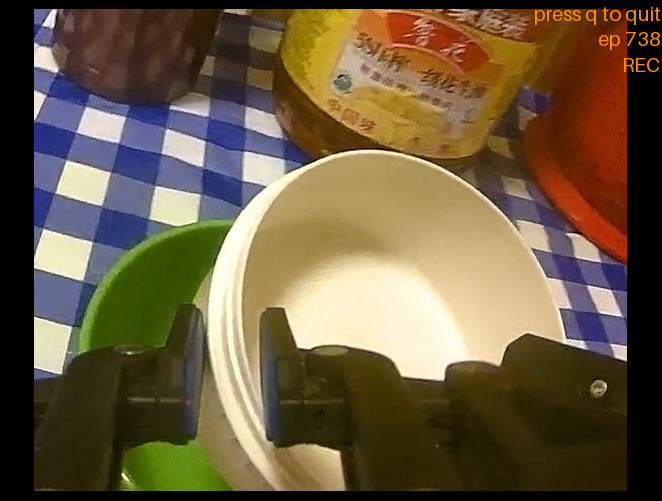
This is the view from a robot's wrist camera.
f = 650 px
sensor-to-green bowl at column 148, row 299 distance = 0.251 metres.
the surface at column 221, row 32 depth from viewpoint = 0.532 metres.
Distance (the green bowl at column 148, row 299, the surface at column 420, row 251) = 0.108 metres.
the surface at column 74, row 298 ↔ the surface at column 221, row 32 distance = 0.313 metres.
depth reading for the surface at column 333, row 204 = 0.209 metres.
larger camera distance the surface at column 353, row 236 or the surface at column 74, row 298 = The surface at column 74, row 298.
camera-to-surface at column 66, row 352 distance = 0.283 metres.
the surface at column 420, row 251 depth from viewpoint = 0.227 metres.
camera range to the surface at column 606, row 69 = 0.476 metres.
